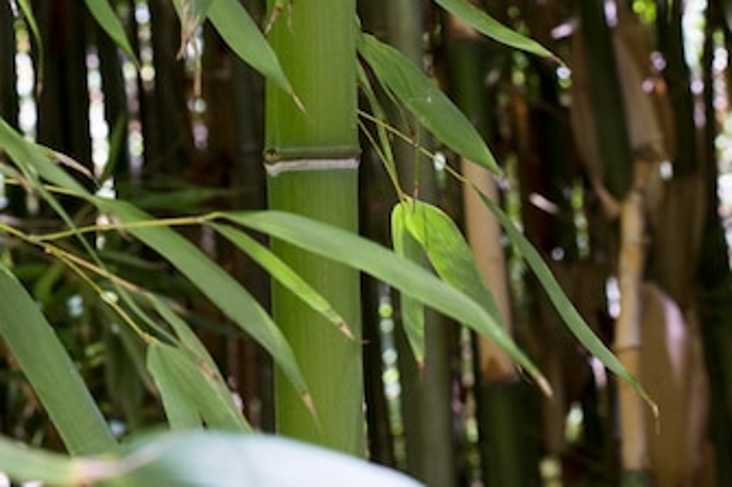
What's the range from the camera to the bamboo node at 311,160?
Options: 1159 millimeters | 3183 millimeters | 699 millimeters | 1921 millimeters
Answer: 1159 millimeters
